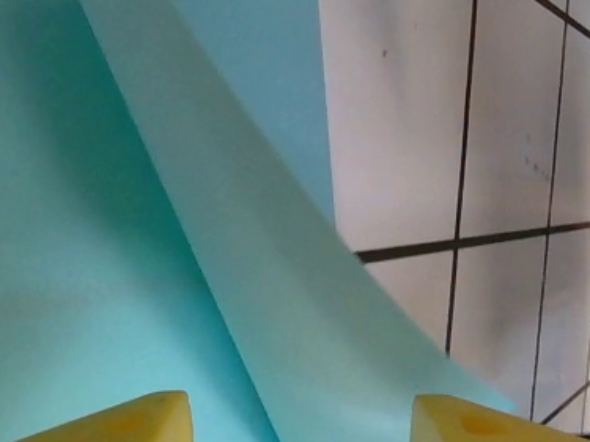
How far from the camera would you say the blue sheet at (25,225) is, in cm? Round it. 10 cm
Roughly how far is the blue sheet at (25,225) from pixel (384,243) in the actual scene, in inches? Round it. 4 in
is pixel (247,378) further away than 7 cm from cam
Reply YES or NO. YES
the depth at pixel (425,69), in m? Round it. 0.19 m
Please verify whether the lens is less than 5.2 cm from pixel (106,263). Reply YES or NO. NO
